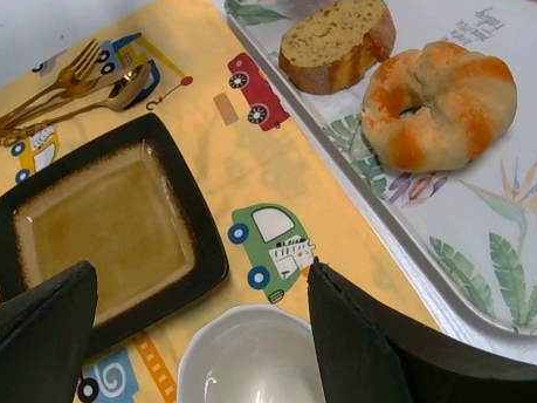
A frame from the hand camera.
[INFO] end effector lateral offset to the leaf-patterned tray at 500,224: Right by 0.206 m.
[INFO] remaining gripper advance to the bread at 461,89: 0.200 m.
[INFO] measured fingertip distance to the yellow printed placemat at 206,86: 0.354 m.
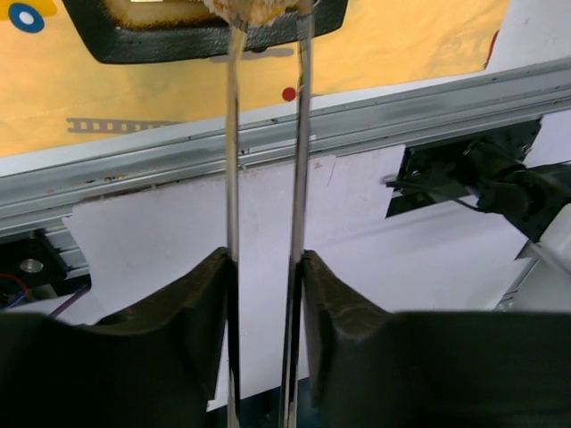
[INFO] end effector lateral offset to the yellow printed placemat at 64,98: Left by 0.164 m.
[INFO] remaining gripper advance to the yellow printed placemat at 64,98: 0.162 m.
